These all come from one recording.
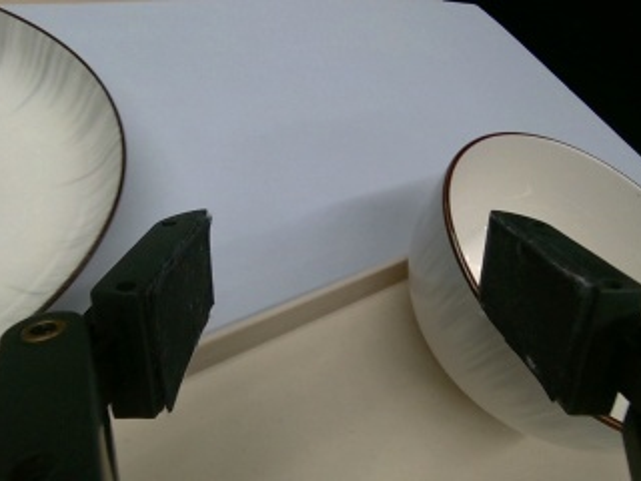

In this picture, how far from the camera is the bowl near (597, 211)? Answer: 7.3 inches
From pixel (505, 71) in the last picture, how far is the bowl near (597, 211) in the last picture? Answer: 8.2 inches
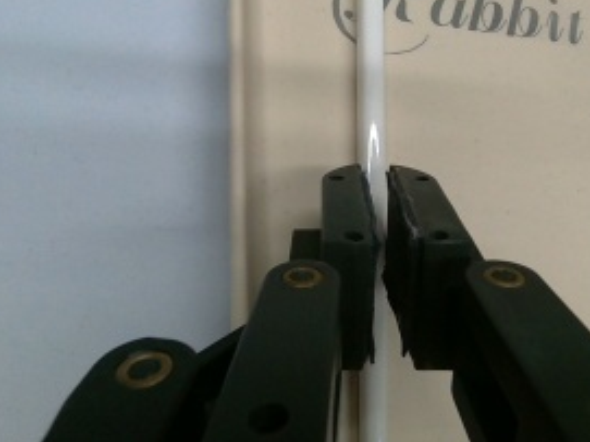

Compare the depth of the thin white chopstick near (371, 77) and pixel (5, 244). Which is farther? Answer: the thin white chopstick near (371, 77)
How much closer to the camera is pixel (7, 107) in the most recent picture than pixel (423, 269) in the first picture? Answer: 1.5 inches
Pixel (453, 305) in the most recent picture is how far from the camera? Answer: 3.0 inches
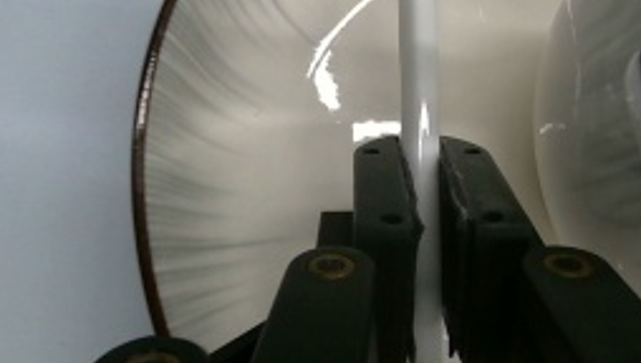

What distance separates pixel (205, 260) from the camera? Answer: 3.9 inches
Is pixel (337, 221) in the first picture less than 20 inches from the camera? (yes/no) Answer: yes
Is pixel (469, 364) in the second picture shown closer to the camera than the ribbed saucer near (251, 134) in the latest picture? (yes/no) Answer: yes
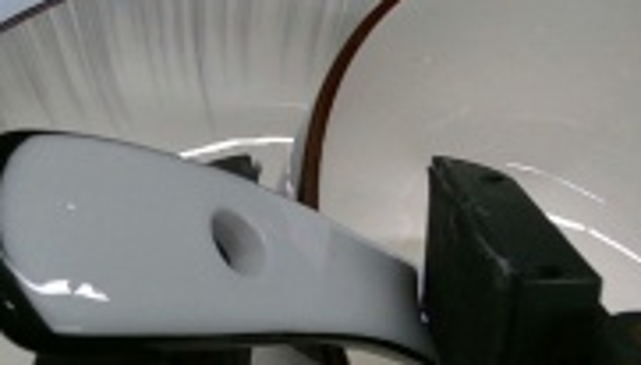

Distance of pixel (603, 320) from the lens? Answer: 3.0 inches
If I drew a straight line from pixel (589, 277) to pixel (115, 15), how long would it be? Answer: 4.4 inches
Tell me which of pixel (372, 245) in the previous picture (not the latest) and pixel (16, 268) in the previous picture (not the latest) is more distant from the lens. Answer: pixel (16, 268) in the previous picture (not the latest)
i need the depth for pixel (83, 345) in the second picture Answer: 3.9 inches
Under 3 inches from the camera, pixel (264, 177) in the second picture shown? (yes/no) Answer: no
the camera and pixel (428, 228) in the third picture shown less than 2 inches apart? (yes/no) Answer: no
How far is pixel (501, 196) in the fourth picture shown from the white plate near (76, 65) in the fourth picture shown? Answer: 3.8 inches
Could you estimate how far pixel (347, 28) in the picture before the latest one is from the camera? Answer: 5.1 inches
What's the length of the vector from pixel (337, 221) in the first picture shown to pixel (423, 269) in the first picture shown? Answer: 2.8 inches
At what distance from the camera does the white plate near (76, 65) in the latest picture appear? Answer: 6.0 inches
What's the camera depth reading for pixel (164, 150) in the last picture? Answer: 6.5 inches
